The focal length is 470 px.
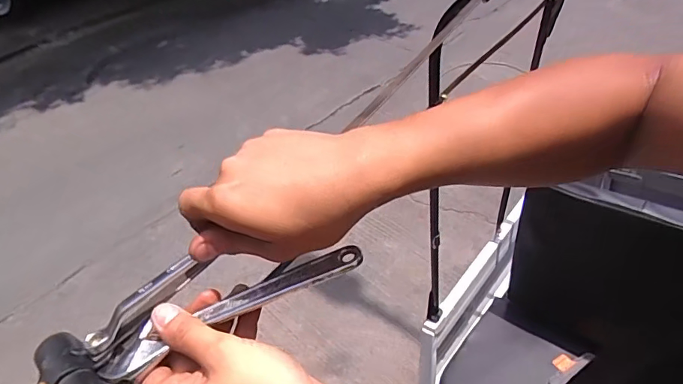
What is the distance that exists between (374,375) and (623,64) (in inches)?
82.23

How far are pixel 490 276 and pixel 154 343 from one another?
4.071 feet

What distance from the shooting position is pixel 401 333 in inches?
89.74

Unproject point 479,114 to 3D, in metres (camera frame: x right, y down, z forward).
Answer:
(0.093, -0.052, 0.317)

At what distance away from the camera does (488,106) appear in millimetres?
321

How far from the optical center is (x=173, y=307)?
1.071 feet

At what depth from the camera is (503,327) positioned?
1277mm

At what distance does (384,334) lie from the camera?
90.53 inches

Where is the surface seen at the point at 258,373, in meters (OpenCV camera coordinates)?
(-0.051, 0.112, 0.289)

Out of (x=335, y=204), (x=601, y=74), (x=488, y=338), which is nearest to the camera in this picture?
(x=335, y=204)

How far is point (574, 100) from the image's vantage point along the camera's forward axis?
12.60 inches

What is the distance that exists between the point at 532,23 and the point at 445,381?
2.961ft

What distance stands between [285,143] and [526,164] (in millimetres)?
169

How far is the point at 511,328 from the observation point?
1272 millimetres

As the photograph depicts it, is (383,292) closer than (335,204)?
No

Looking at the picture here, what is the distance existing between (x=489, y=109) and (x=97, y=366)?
317mm

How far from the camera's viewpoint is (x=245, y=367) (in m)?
0.29

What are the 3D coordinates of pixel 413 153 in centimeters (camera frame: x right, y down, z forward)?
(4.6, -2.4, 29.9)

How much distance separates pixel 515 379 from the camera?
1.16 meters

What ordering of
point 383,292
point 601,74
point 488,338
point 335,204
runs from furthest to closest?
point 383,292 > point 488,338 > point 601,74 > point 335,204

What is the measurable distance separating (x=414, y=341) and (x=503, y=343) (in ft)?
3.44

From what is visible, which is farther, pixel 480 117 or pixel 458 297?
pixel 458 297
